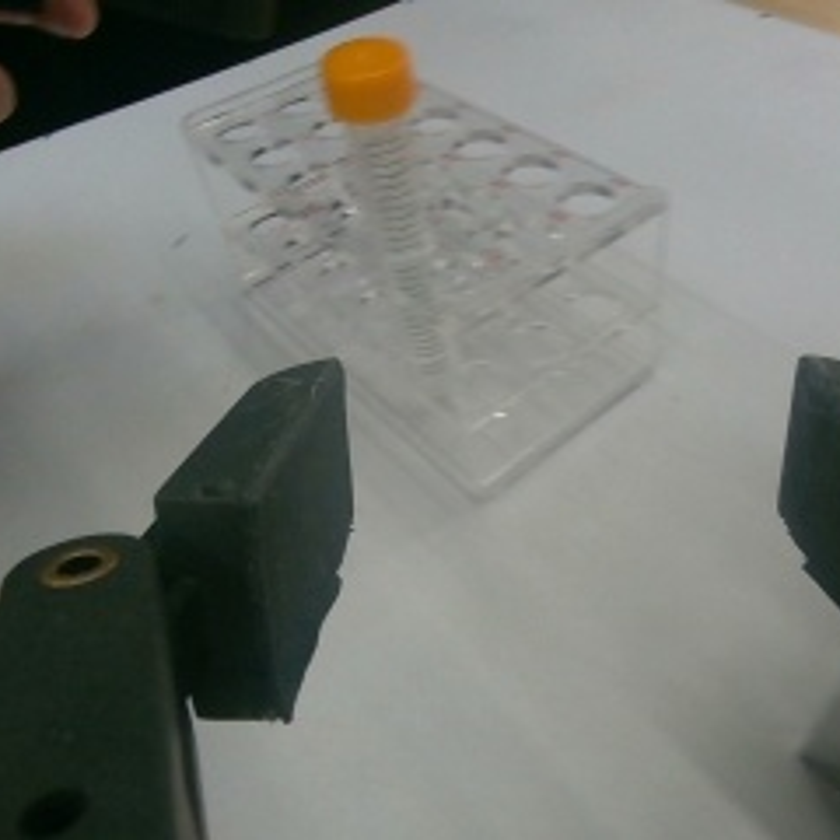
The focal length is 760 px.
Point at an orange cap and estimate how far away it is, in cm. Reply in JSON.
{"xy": [369, 64], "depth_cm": 16.9}
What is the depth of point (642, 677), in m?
0.197
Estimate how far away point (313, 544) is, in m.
0.085
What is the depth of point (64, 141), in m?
0.418
